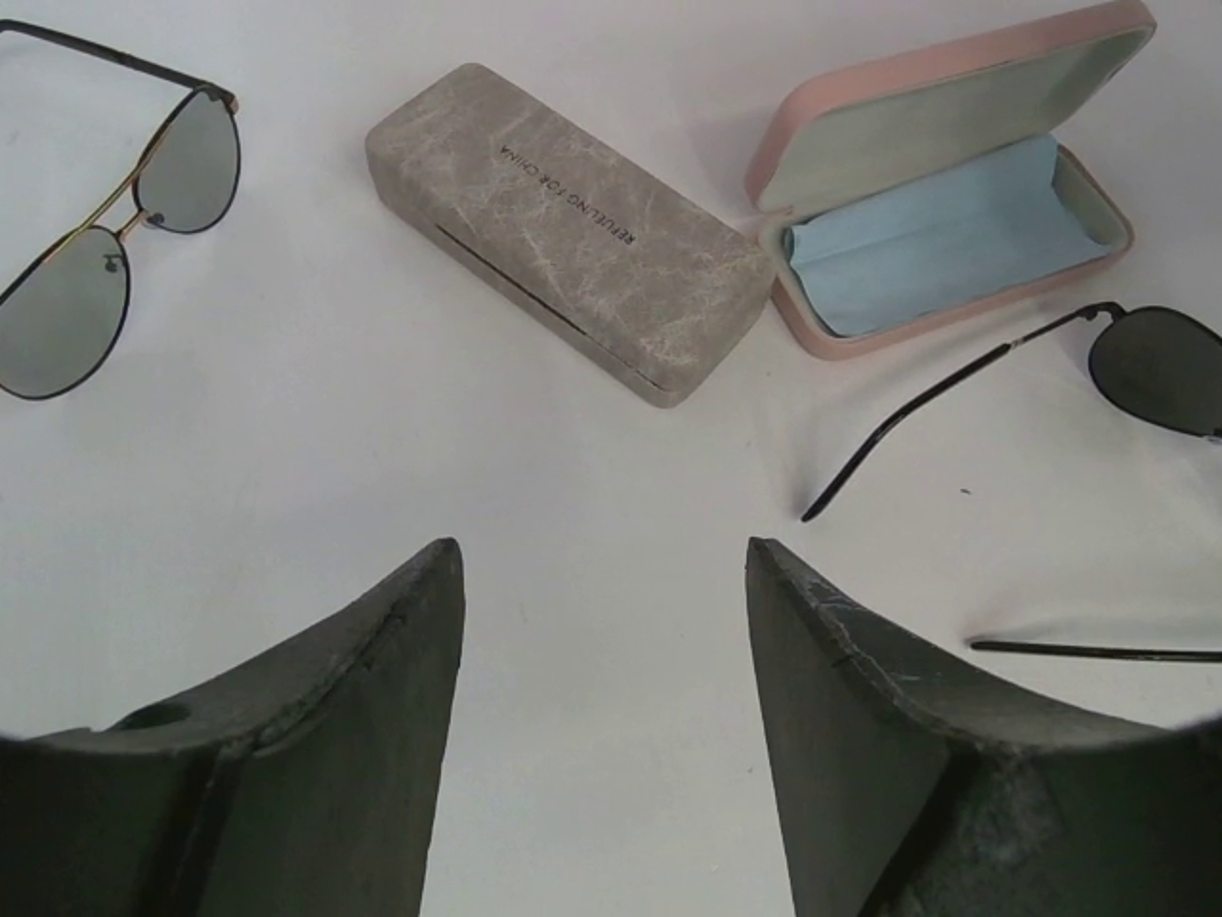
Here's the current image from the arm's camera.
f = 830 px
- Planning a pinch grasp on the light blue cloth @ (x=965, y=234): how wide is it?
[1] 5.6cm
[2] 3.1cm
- [1] 5.6cm
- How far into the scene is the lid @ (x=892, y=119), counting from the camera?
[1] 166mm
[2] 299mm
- [2] 299mm
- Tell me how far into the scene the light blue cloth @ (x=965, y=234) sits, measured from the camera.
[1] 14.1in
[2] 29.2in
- [1] 14.1in
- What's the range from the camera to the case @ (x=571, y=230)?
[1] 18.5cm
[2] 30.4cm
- [2] 30.4cm
